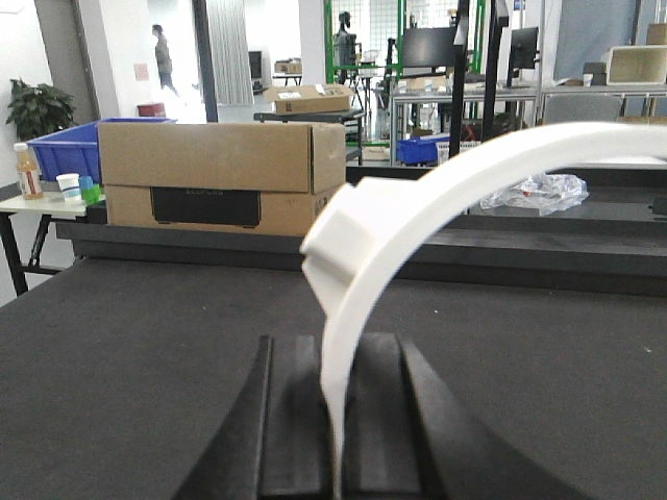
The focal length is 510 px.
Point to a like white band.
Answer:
[418, 197]

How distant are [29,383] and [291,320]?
1.240ft

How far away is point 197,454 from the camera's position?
57.1 cm

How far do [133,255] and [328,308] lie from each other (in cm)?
108.5

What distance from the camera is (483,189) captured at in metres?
0.086

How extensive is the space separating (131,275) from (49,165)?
3.006 feet

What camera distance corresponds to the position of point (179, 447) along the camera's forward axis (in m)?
0.596

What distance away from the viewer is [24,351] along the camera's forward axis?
797 millimetres

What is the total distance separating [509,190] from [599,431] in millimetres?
901

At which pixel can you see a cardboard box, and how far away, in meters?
(221,182), 1.008 meters

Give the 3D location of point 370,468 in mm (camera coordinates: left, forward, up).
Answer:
(-5, 72, -33)

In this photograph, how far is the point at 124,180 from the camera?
41.63 inches

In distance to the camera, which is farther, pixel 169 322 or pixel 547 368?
pixel 169 322

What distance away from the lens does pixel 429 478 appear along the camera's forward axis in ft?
0.222

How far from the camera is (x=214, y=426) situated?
0.624 metres

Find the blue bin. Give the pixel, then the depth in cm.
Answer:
(65,152), 168.0 cm

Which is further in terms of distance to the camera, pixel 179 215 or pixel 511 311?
pixel 179 215

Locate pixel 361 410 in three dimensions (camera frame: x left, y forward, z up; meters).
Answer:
(-0.005, 0.083, -0.028)

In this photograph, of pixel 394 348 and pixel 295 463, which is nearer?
pixel 295 463

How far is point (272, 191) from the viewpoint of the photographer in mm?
990

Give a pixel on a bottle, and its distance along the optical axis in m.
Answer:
[24,172], 1.688 m
